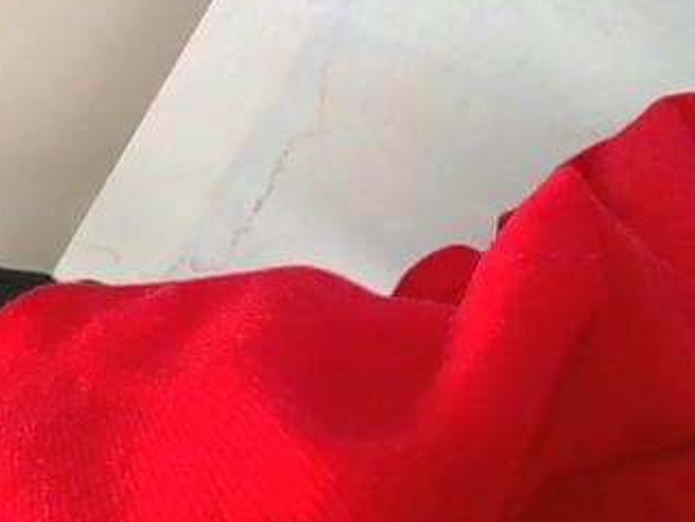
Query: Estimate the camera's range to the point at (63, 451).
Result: Its depth is about 7.6 cm.
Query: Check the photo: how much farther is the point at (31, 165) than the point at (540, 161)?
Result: 30.7 cm more distance.
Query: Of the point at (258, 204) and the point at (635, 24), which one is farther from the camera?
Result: The point at (258, 204) is farther.
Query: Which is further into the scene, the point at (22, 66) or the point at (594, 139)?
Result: I'd go with the point at (22, 66).
